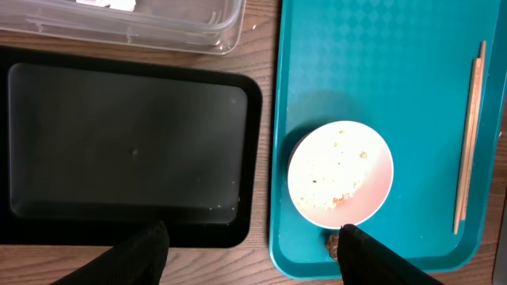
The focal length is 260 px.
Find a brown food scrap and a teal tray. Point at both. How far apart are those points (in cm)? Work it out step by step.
Brown food scrap: pixel (331, 241), depth ~ 32.0 cm
Teal tray: pixel (377, 55), depth ~ 31.3 cm
Offset in the image plane ~ 23.7 cm
Depth offset = 32.0 - 31.3 = 0.7 cm
Distance = sqrt(offset in the image plane**2 + depth offset**2) = sqrt(23.7**2 + 0.7**2) = 23.7 cm
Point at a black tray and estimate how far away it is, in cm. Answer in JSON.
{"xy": [129, 142], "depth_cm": 28.6}
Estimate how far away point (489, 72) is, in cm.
33.6
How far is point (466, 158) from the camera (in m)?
0.347
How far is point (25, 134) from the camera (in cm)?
27.0
